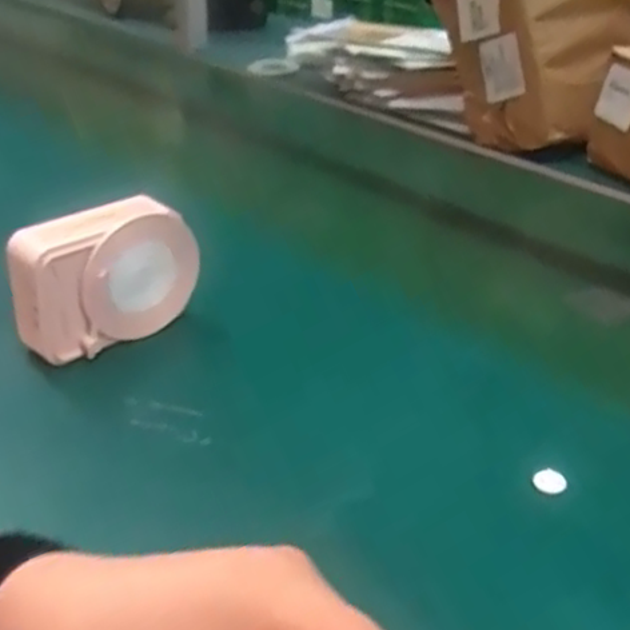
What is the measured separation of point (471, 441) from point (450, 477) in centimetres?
4.0

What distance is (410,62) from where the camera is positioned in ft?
4.21

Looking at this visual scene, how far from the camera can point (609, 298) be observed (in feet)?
2.65

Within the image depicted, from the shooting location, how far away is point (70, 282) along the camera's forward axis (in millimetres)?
652

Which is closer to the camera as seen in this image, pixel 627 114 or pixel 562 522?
pixel 562 522

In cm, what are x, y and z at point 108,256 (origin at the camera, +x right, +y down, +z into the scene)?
(-15.3, -4.4, 66.2)

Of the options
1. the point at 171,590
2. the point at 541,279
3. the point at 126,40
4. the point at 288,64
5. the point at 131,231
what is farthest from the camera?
the point at 126,40

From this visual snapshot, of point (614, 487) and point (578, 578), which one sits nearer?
point (578, 578)

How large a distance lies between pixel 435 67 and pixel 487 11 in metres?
0.16

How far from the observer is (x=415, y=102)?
1268 mm

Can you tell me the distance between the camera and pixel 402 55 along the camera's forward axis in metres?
1.30

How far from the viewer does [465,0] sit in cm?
112.9

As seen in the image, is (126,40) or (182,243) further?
(126,40)

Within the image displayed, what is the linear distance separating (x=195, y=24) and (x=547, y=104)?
917 mm

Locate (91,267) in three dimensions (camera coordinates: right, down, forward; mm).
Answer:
(-163, -35, 654)

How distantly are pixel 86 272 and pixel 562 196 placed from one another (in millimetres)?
758

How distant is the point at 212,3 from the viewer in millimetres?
1822

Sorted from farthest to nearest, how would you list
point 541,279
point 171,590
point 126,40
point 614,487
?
point 126,40, point 541,279, point 614,487, point 171,590

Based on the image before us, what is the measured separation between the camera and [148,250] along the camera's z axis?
68.5 centimetres

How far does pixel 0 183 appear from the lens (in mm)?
1390

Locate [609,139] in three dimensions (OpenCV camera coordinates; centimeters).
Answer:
(36.6, -21.8, 106.0)

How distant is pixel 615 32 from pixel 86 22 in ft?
4.01

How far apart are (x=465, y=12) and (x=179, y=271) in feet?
2.10
